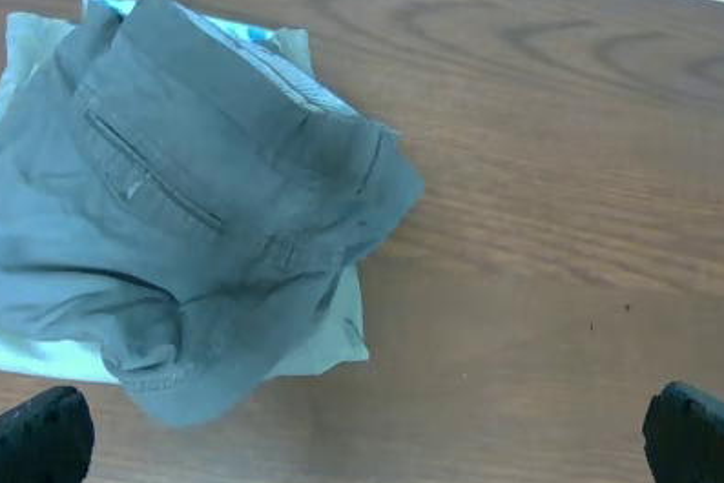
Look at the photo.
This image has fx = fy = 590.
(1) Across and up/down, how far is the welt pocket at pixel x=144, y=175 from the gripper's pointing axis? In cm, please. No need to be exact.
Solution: The gripper should go 15 cm left and 8 cm down.
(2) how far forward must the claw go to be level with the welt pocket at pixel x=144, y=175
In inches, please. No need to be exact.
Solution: It's 11 in.
